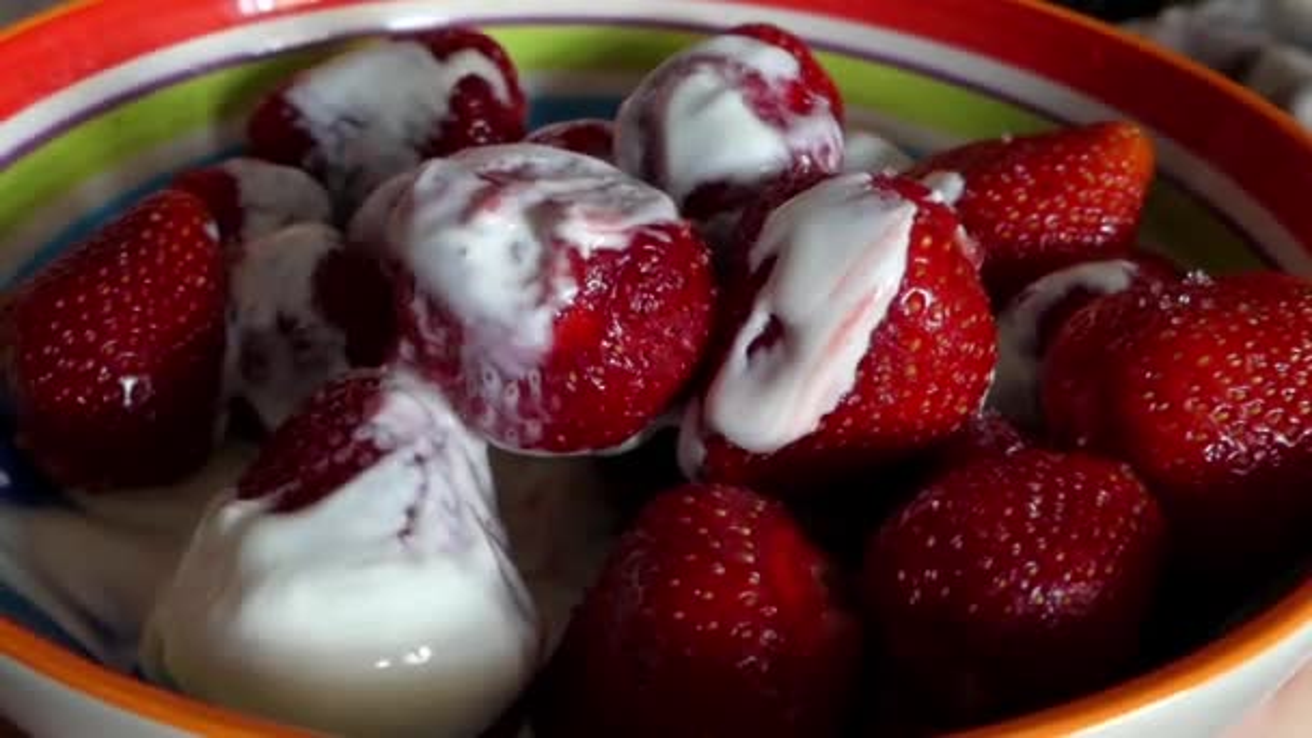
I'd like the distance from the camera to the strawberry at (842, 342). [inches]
10.9

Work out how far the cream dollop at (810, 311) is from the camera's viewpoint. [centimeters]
27.8

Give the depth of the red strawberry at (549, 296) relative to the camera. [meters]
0.275

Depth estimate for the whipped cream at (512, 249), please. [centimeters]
27.9

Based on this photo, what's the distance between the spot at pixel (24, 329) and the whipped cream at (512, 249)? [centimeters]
6.0

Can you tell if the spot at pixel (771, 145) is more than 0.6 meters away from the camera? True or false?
false

